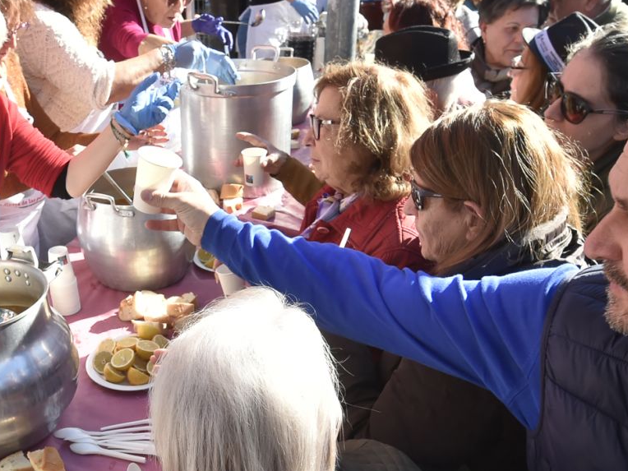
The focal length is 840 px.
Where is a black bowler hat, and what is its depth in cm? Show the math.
Pixel: (422, 51)
Endpoints: (377, 45), (468, 59)
Span in the image = sqrt((468 - 377)^2 + (59 - 45)^2) = 92 px
True span ≈ 25.9 cm
Depth = focal length * true span / span in the image = 840 * 25.9 / 92 = 236.5 cm
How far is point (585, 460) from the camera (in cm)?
102.0
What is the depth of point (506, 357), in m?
1.175
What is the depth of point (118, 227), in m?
1.750
